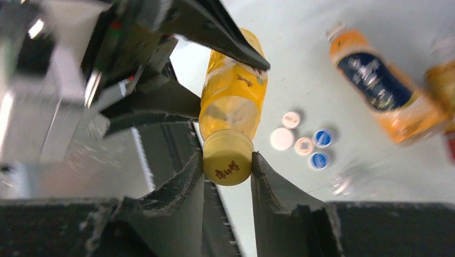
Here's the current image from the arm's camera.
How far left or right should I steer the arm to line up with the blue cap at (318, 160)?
Approximately 14.3 centimetres right.
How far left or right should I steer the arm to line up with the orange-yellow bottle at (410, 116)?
Approximately 24.3 centimetres right.
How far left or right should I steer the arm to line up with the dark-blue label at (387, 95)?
Approximately 22.1 centimetres right.
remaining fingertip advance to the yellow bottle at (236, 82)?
Approx. 5.1 centimetres.
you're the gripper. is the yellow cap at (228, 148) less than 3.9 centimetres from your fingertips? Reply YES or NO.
YES
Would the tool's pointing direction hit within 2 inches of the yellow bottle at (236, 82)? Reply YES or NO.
YES
